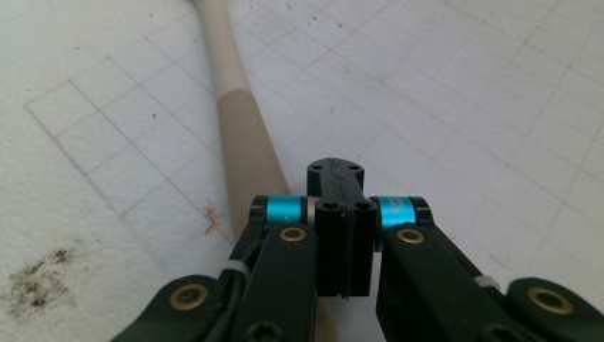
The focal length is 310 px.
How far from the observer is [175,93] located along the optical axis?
137mm

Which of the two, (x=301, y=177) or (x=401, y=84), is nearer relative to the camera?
(x=301, y=177)

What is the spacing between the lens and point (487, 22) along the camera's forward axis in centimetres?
17.3

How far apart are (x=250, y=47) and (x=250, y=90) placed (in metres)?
0.03

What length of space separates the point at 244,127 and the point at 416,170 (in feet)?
0.23

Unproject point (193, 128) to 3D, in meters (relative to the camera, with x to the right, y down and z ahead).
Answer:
(-0.045, -0.017, 0.129)

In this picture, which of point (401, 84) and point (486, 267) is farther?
point (401, 84)

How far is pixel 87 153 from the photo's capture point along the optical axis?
12.1 cm

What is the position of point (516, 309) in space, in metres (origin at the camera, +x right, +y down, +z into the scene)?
(0.036, 0.023, 0.052)

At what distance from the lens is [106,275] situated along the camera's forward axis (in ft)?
0.33

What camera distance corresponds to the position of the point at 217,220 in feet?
0.36

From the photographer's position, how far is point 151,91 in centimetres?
13.7

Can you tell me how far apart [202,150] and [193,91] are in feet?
0.10

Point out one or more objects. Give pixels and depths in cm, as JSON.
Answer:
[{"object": "spatula", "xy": [242, 134], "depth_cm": 12.3}]

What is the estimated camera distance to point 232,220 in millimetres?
109

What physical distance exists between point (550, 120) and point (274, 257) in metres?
0.15

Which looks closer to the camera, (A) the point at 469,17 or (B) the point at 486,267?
(B) the point at 486,267

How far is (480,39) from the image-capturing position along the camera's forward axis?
166 millimetres
